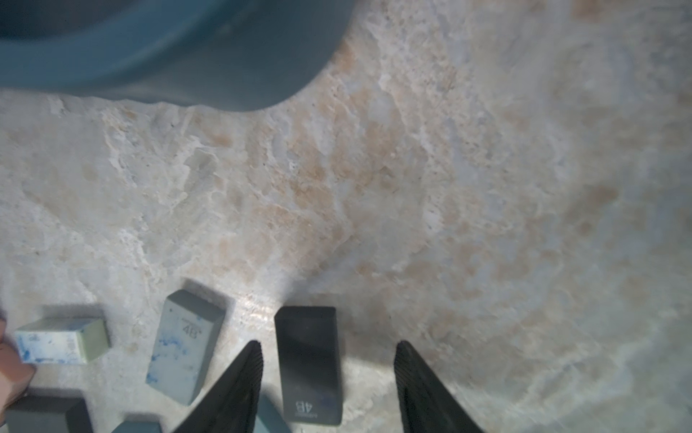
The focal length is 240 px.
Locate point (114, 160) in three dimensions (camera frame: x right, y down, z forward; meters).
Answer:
(-0.099, -0.024, 0.111)

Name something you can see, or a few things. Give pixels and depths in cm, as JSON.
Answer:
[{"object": "black eraser", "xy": [307, 330], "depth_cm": 9.7}]

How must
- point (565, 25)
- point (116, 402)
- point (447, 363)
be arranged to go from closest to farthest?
point (565, 25), point (447, 363), point (116, 402)

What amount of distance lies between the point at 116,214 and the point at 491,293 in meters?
0.166

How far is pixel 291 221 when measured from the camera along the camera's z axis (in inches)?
3.98

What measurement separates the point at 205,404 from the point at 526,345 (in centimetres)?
11.2

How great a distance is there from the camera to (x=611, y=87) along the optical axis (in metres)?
0.077

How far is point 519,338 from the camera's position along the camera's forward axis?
0.092 metres

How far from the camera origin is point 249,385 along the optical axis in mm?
80

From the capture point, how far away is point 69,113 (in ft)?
0.367

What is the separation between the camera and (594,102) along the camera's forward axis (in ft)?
0.258

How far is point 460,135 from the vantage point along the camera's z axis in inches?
3.39

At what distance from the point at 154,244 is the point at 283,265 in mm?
63

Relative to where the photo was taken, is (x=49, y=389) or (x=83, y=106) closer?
(x=83, y=106)

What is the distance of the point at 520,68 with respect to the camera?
0.081 meters

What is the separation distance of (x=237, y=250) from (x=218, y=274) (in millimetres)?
15

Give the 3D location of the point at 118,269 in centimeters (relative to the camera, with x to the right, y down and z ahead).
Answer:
(-10.4, 2.4, 11.9)

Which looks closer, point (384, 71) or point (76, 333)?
point (384, 71)
